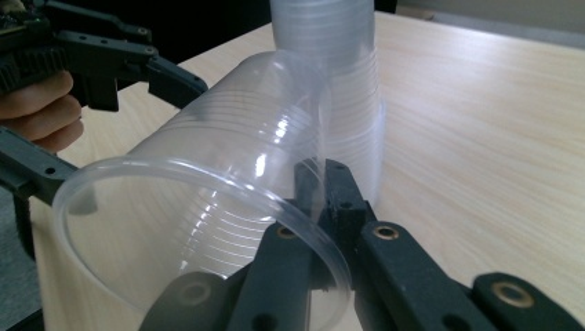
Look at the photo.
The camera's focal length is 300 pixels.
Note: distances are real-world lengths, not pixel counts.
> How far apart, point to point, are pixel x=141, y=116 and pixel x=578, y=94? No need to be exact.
52 cm
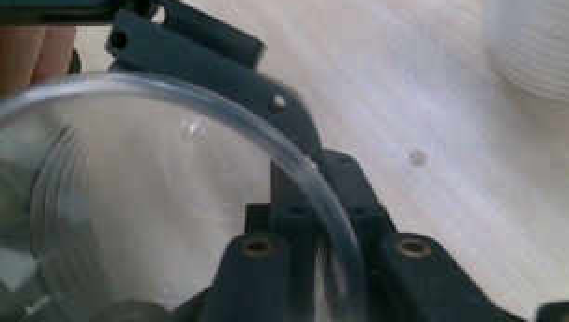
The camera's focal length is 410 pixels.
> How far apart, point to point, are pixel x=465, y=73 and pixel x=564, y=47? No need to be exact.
4 cm
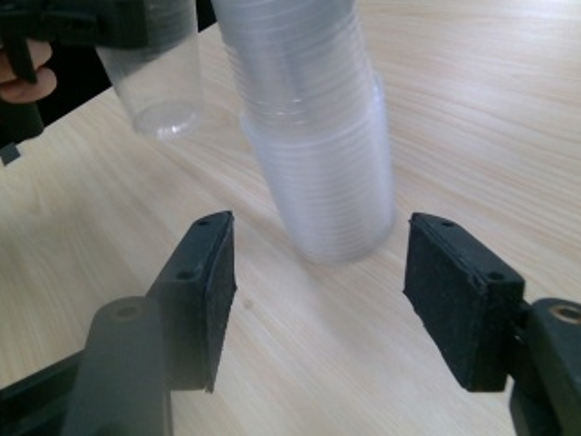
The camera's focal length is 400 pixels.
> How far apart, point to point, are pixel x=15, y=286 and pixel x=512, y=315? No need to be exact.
35 cm
